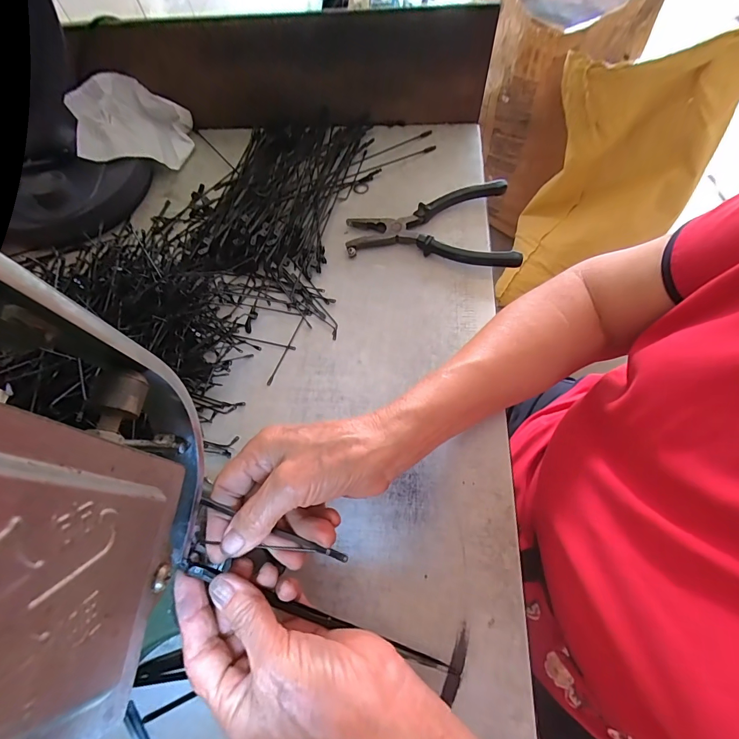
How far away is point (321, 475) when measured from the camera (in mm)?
214

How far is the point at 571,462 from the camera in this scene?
0.952ft

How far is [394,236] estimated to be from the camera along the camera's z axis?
1.287ft

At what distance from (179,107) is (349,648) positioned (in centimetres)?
56.2

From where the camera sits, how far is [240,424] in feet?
1.082

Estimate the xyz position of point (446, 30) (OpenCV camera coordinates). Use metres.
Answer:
(0.083, -0.368, 0.408)

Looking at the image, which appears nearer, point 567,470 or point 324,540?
point 324,540

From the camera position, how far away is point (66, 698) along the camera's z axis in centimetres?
10.7

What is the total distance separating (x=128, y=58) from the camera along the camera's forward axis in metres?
0.433

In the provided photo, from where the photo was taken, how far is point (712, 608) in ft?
0.573

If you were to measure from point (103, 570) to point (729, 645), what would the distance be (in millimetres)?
252

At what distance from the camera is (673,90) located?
70.1cm

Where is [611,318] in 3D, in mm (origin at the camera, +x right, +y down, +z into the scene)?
(175, -37, 273)

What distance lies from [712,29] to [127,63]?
2393 millimetres

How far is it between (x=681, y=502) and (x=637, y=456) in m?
0.033

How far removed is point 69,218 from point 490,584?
1.722 feet

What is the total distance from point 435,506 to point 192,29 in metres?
0.540

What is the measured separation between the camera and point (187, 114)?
1.526 feet

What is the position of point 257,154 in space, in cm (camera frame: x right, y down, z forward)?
(-13.2, -25.5, 44.6)

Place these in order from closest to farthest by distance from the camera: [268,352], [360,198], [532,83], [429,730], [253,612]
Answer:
1. [429,730]
2. [253,612]
3. [268,352]
4. [360,198]
5. [532,83]

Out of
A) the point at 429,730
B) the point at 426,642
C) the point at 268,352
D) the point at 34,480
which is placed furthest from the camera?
the point at 268,352

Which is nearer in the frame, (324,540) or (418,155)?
(324,540)

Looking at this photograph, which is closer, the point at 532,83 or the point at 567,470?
the point at 567,470
